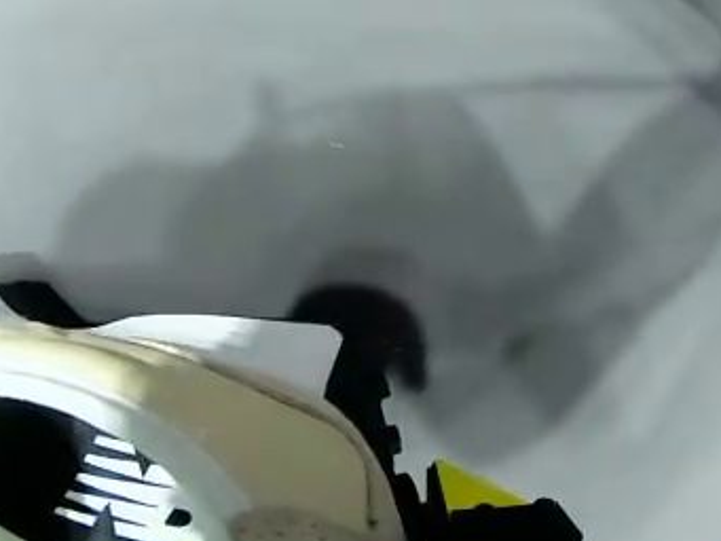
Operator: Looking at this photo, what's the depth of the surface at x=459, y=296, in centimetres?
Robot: 21.5
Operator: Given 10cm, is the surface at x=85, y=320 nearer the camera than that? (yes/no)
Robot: No
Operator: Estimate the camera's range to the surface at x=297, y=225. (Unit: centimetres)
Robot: 20.5
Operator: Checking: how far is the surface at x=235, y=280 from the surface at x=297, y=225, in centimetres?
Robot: 3.8
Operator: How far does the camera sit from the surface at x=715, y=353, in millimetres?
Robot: 241
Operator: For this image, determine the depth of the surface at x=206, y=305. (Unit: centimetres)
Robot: 19.8
